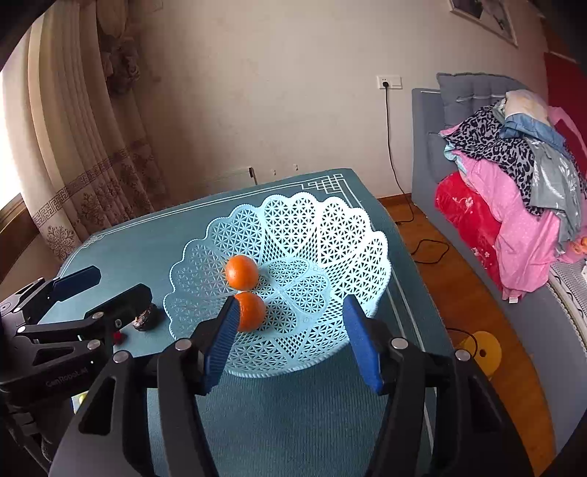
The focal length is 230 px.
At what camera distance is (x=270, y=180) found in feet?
4.67

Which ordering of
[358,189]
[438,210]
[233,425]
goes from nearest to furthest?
[233,425] < [358,189] < [438,210]

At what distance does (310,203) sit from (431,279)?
1080 mm

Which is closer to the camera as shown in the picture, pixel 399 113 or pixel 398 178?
pixel 399 113

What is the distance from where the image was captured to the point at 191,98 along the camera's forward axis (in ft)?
3.42

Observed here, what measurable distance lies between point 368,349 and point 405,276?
0.18 meters

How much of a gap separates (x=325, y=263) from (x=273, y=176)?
1.25 meters

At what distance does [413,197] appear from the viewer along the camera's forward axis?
1517mm

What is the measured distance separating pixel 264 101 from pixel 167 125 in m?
0.62

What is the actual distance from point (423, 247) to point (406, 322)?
1248 mm

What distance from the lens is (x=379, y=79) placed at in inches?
41.64

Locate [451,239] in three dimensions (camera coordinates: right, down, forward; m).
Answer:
(0.994, -0.016, 1.145)

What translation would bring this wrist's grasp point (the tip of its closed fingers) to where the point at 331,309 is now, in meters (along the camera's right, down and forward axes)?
(0.038, 0.028, 0.080)

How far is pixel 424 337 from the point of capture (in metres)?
0.17

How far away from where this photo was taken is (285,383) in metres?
0.17

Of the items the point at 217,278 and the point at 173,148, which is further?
the point at 173,148

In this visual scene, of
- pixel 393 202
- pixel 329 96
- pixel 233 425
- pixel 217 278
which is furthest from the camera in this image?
pixel 393 202

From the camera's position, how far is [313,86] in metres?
1.09

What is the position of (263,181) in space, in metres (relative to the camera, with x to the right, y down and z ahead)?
(-0.176, -0.398, 1.424)

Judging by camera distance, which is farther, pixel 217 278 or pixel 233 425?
pixel 217 278

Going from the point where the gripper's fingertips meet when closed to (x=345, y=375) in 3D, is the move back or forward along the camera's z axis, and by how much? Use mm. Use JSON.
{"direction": "forward", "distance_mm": 35}

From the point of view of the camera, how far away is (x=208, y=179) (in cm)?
137.3

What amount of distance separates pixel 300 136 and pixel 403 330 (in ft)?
4.31

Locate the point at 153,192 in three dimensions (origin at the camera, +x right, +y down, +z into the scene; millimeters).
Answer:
(-885, -323, 1235)

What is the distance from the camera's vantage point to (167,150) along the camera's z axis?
1208mm

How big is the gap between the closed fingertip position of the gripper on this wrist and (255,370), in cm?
5.7

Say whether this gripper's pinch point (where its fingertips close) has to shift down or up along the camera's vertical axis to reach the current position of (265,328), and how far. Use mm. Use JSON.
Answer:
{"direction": "down", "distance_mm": 48}
